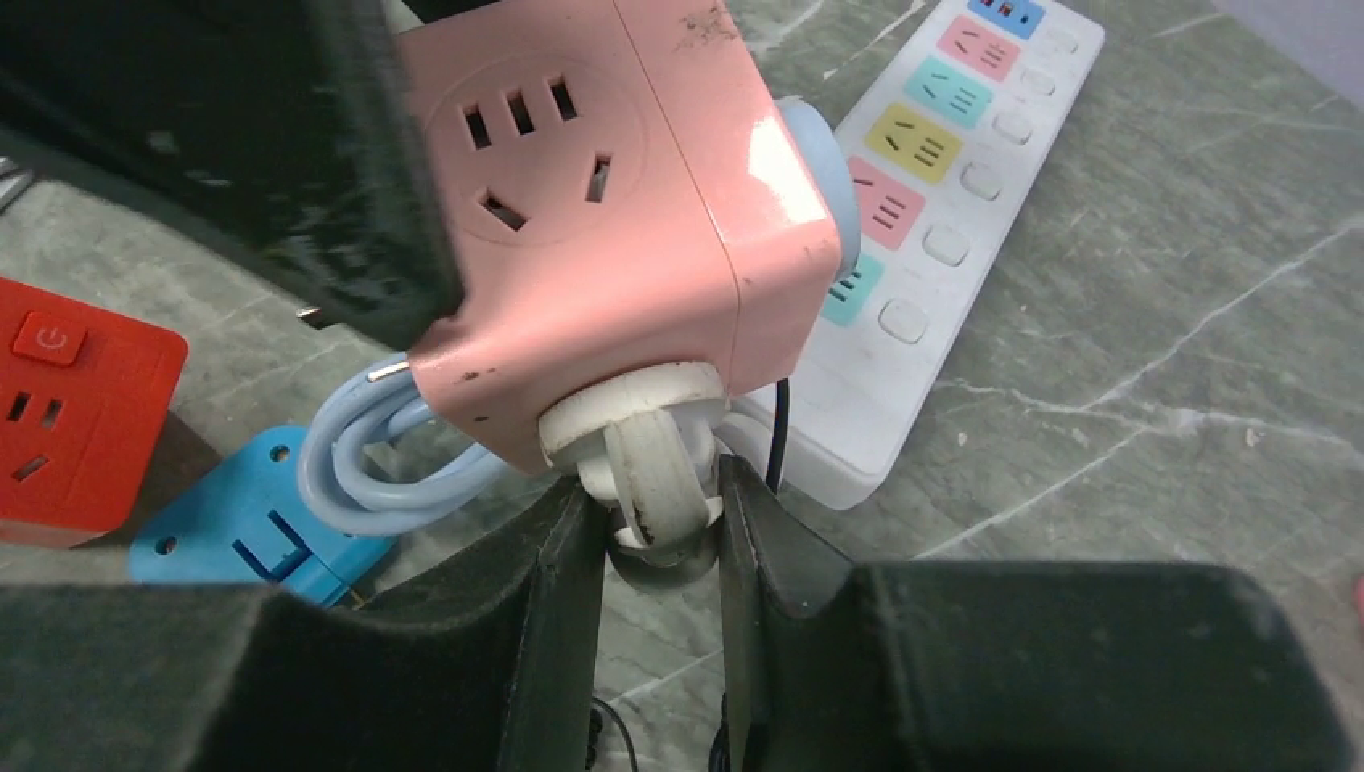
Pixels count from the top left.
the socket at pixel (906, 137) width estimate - 3 cm
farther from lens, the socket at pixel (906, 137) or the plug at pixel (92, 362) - The socket
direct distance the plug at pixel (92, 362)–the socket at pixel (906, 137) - 28 cm
